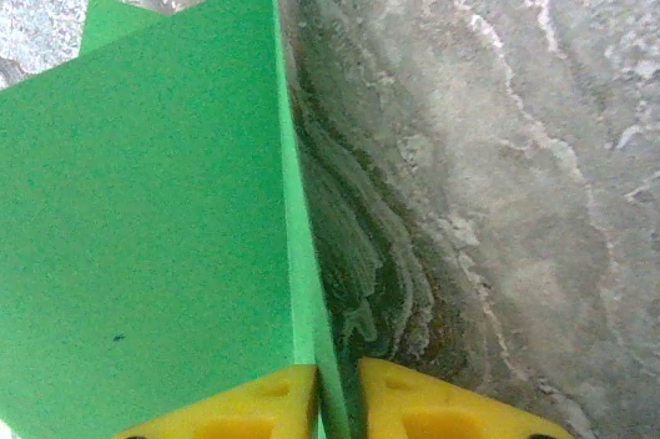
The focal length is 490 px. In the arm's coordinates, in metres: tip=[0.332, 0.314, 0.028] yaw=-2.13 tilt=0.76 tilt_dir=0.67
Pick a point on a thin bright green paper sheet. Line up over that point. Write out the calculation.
Thin bright green paper sheet: pixel (125, 273)
Where the gripper would land: (372, 362)
Offset right in the image ≈ -0.053 m
Offset up in the image ≈ 0.015 m
Image right, in the arm's axes = (cos(yaw), sin(yaw)) = (cos(-2.13), sin(-2.13)) = (-0.531, -0.848)
Image up, in the arm's axes = (-sin(yaw), cos(yaw)) = (0.848, -0.531)
Move = offset right × image right + offset up × image up = -0.053 × (-0.531, -0.848) + 0.015 × (0.848, -0.531) = (0.041, 0.037) m
Goal = tip + move = (0.332, 0.314) + (0.041, 0.037) = (0.373, 0.351) m
Distance to move = √(0.041² + 0.037²) = 0.055 m
Lined up already (within 0.02 m)? 0.055 ≥ 0.02, so no
